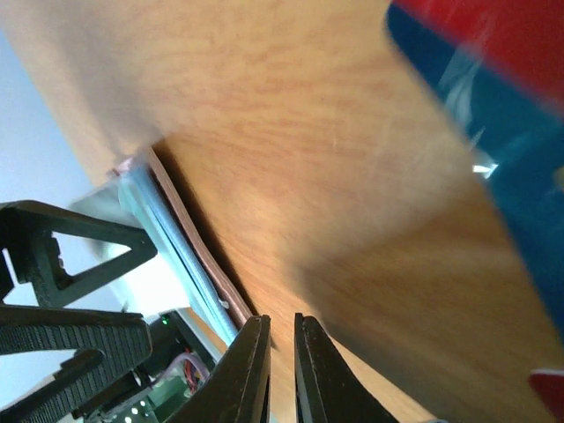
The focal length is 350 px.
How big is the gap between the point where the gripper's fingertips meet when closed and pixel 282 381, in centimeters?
10.5

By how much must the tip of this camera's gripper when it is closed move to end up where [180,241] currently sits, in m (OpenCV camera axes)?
(-0.042, -0.020, 0.049)

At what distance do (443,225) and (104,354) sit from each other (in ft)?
0.385

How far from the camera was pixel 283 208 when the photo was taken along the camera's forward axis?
8.0 cm

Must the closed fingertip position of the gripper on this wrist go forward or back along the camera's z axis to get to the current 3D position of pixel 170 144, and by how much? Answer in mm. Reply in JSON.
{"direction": "forward", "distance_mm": 27}

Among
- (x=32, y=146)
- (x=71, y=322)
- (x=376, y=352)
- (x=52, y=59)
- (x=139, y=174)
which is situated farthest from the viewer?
(x=32, y=146)

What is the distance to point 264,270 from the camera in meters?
0.113

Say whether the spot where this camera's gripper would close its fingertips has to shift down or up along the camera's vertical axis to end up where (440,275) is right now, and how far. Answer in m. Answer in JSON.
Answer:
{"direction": "up", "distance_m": 0.024}

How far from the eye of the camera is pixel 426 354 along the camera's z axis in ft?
0.213

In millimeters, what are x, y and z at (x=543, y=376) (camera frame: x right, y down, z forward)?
(35, 22, 46)

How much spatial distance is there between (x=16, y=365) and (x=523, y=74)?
0.813 meters

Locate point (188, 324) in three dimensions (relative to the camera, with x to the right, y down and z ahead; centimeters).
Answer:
(-11.3, 14.4, 42.9)

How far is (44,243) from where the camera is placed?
18.9 cm

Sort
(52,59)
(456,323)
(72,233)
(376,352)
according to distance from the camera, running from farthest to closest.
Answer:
(52,59), (72,233), (376,352), (456,323)

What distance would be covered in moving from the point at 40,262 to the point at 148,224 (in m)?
0.086

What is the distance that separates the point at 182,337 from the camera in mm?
448

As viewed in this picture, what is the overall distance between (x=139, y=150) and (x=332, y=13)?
0.465 feet

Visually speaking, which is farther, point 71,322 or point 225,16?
point 71,322

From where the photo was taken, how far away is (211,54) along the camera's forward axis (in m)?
0.070

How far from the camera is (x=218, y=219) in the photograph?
12.4cm

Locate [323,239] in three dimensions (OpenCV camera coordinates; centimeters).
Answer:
(0.9, 0.6, 7.3)

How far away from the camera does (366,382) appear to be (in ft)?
0.310

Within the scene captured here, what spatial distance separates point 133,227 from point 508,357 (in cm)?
19.5

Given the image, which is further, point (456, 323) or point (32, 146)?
point (32, 146)

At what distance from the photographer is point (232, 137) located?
82mm

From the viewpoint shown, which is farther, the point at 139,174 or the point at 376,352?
the point at 139,174

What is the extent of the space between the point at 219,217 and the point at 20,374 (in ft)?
2.407
